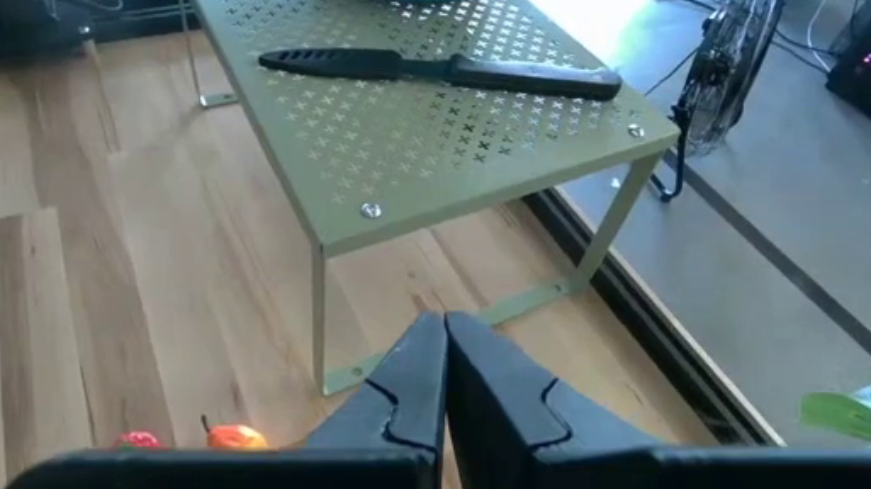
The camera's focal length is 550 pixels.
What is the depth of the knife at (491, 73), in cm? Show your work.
True span ≈ 21.5 cm
Endpoints: (262, 54), (621, 85)
Apparent span = √((621 - 262)² + (85 - 54)²) = 360 px
Distance = focal length × true span / apparent span = 550 × 21.5 / 360 = 32.8 cm
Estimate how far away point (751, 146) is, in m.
2.045
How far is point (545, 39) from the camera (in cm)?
37.2
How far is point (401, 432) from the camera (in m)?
0.060
